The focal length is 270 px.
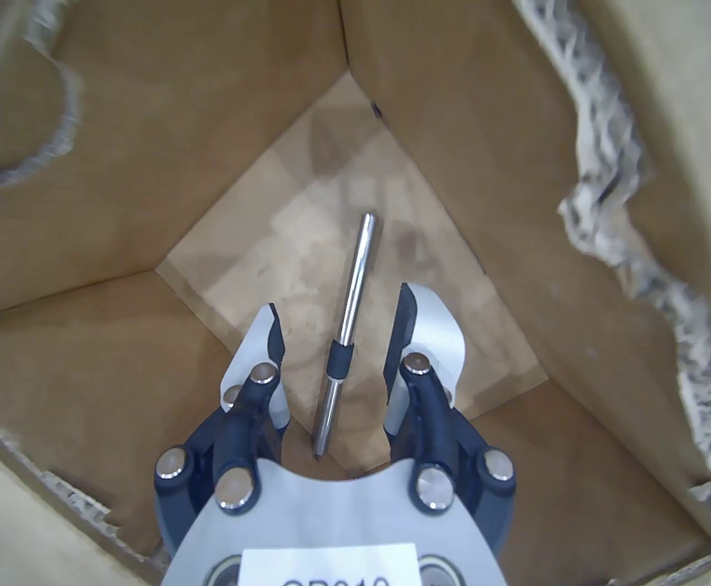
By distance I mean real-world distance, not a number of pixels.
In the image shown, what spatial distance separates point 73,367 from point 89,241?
70mm

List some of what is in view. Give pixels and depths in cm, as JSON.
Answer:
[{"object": "box", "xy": [140, 166], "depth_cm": 11.6}, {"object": "rod", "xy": [355, 278], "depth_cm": 20.5}]

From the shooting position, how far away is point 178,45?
79mm

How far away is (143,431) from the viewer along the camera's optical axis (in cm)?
15.4

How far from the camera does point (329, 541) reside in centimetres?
5.1

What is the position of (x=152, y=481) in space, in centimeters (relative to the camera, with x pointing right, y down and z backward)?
(-10.5, 10.2, -14.2)

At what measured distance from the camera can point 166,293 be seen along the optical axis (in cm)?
22.6

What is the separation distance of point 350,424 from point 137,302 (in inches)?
8.31

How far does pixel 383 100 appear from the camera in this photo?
0.15m

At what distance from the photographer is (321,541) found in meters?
0.05

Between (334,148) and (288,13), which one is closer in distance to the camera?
(288,13)

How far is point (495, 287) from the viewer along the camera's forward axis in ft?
0.69

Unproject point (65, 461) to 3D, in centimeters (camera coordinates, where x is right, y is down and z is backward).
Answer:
(-13.1, 7.8, -11.7)

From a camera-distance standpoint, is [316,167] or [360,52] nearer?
[360,52]

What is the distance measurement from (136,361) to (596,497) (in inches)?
11.91

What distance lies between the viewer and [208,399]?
0.20 metres

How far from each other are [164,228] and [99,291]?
6.1 cm

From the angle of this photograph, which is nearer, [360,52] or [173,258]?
[360,52]
